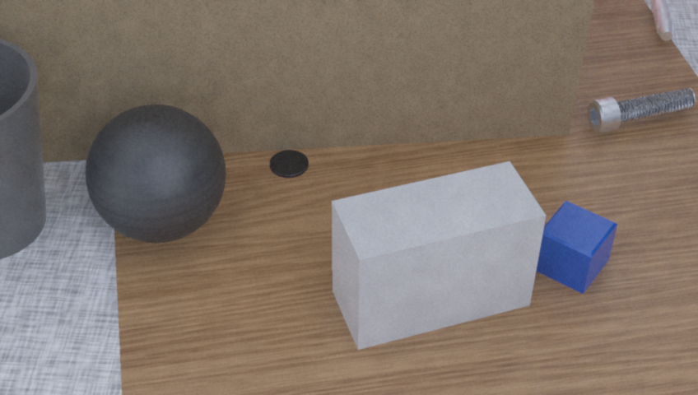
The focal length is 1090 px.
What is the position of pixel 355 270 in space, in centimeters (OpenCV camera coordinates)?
(0.3, 3.1, 45.9)

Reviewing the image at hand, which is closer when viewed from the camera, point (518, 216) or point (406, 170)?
point (518, 216)

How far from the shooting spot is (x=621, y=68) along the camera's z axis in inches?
25.35

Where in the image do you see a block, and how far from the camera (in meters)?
(575,246), 0.498 meters

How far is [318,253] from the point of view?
0.531 meters

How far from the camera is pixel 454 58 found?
1.825ft

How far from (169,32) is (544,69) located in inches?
7.63

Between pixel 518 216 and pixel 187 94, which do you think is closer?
pixel 518 216

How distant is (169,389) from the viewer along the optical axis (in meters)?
0.471

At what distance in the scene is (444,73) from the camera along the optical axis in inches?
22.14

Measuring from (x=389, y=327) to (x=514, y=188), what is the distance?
83 millimetres

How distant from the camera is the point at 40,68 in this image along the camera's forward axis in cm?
53.8

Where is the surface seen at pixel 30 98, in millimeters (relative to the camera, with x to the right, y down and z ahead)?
(-142, -44, 483)

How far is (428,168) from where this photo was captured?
0.578m

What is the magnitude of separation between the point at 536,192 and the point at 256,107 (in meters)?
0.152

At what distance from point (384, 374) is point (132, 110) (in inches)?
6.72

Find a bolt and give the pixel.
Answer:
(636,109)

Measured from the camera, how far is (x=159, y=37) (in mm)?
532
